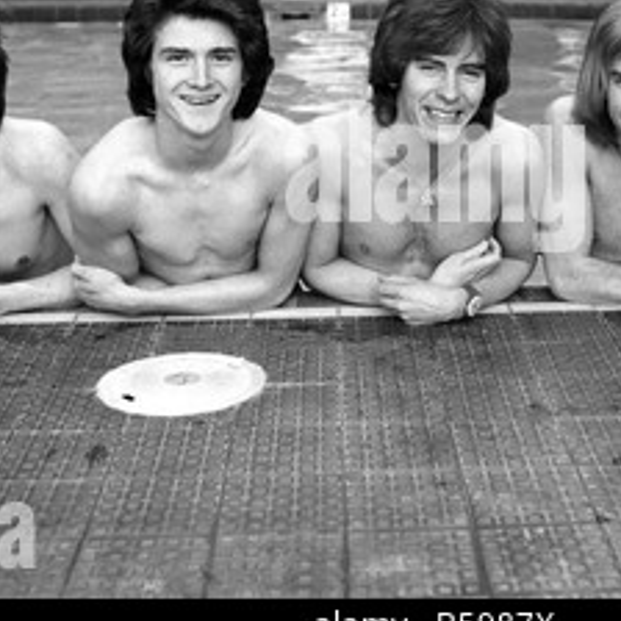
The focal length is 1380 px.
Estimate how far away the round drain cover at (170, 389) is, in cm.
300.4
